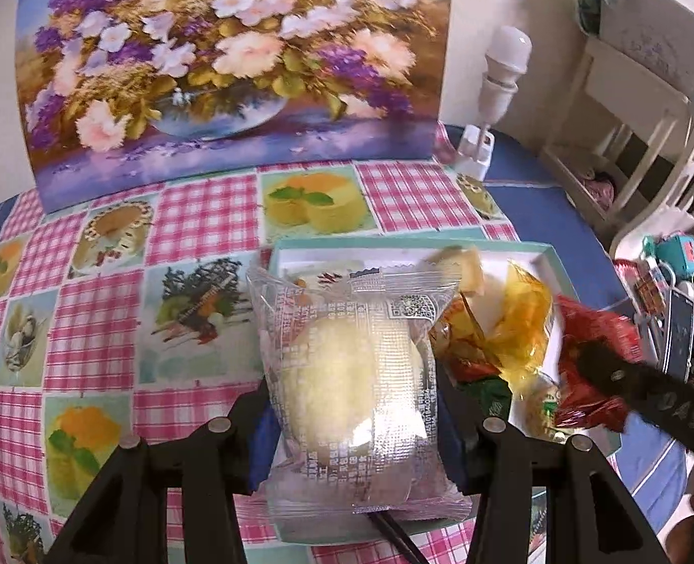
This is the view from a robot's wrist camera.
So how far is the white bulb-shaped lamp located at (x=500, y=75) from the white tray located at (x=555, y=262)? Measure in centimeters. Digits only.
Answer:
20.5
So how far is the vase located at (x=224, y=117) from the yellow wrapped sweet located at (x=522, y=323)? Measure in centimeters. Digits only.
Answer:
37.8
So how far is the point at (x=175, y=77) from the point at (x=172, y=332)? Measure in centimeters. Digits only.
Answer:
28.3
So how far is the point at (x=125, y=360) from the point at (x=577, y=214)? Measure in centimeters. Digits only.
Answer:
61.2
